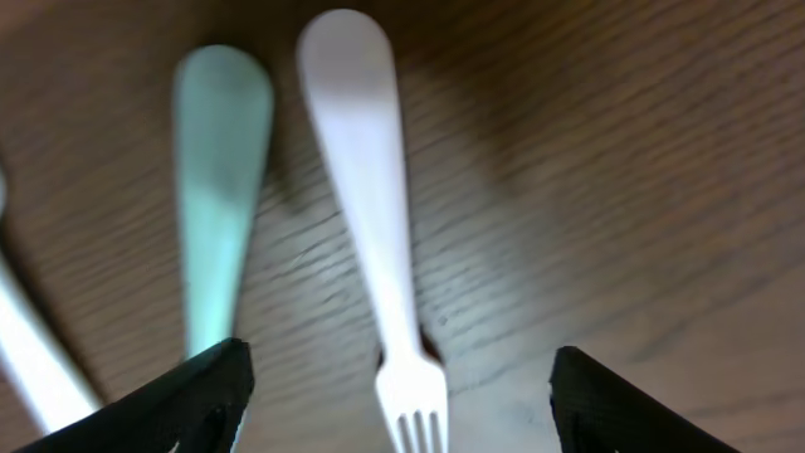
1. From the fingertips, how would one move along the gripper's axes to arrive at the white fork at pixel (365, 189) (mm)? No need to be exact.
10 left; 32 up; 38 forward
